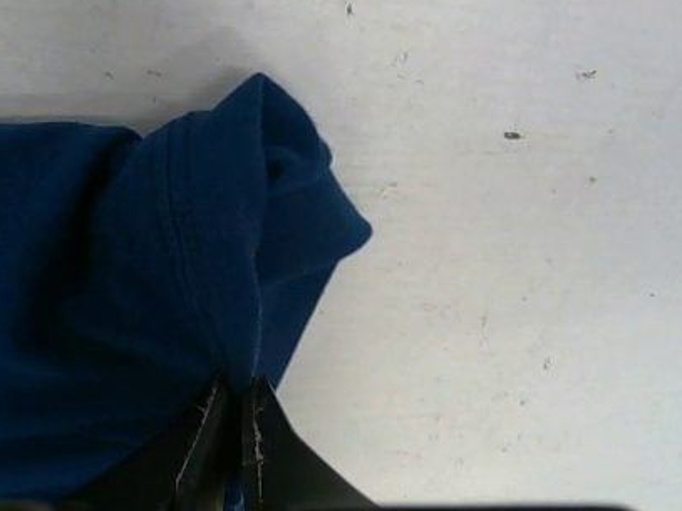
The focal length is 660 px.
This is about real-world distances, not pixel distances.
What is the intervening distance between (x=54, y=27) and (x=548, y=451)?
0.625 feet

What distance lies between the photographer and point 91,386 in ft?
0.506

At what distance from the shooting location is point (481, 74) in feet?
0.524

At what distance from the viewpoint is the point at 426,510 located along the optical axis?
0.115 feet

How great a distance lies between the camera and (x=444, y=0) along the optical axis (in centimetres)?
15.0

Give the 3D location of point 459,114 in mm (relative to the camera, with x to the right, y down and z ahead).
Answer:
(27, -33, 162)

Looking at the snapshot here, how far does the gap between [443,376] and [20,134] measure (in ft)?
0.425

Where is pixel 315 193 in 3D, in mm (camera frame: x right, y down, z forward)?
(-6, -14, 155)

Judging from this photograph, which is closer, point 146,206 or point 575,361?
point 146,206

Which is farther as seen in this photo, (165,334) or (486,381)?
(486,381)

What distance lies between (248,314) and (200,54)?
5.6 centimetres

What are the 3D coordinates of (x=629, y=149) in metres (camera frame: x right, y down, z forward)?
(0.073, -0.026, 0.180)

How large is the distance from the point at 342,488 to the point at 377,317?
0.310ft

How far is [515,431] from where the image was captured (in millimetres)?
212

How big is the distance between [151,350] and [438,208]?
0.079 meters

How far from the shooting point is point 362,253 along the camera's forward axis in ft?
0.558

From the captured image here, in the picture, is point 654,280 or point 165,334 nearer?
point 165,334

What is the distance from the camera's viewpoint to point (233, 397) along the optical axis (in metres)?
0.137

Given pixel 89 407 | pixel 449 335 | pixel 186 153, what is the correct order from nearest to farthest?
1. pixel 186 153
2. pixel 89 407
3. pixel 449 335

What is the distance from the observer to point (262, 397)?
131 millimetres

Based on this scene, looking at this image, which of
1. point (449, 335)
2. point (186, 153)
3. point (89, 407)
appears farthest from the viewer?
point (449, 335)

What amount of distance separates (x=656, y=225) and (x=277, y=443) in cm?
13.8

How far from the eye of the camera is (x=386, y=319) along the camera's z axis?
180 mm
